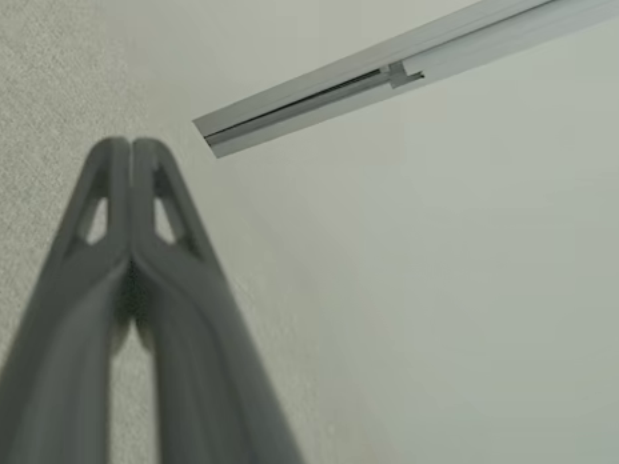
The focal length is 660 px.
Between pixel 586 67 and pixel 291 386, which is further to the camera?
pixel 586 67

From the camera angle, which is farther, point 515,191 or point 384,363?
point 384,363

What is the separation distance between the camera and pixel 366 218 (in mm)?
871

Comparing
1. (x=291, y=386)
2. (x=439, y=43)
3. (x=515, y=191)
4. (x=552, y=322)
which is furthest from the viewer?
(x=552, y=322)

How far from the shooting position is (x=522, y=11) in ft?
2.310

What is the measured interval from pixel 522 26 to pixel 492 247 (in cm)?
29.1

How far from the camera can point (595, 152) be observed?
809 mm

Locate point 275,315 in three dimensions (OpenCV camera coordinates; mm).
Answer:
(-23, 52, 438)

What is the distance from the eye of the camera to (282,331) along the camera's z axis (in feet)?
1.441

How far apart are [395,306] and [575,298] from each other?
21.7cm

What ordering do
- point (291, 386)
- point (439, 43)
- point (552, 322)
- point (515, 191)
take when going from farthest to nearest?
point (552, 322), point (515, 191), point (439, 43), point (291, 386)

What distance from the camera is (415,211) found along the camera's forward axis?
86.4 cm

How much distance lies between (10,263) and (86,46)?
14.8 cm

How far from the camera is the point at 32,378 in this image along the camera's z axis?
6.1cm

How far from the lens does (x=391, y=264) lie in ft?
3.008

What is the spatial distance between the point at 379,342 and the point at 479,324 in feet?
0.436

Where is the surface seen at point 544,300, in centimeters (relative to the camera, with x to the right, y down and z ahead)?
(29.0, 8.0, 94.5)

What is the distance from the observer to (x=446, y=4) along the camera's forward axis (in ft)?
2.287

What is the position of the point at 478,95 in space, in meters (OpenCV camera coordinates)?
(0.183, -0.153, 0.766)

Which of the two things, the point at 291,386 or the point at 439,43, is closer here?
the point at 291,386

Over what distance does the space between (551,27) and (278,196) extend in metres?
0.360

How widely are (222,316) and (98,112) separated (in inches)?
9.90

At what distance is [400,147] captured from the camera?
80.8cm
